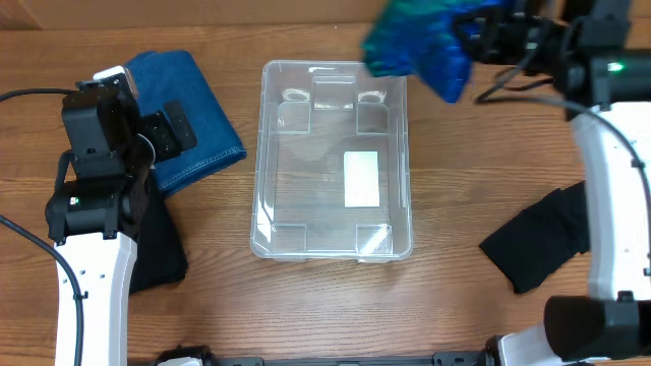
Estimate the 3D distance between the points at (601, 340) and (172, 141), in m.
0.533
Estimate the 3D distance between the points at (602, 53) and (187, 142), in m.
0.503
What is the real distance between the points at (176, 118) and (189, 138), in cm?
3.3
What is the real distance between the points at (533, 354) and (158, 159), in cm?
54.9
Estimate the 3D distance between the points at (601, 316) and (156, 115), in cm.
53.7
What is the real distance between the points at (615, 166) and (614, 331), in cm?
14.7
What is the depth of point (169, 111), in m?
0.625
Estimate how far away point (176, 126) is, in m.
0.630
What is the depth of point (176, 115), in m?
0.629
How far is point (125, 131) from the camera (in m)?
0.512
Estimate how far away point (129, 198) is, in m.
0.465
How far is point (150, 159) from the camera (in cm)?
58.0
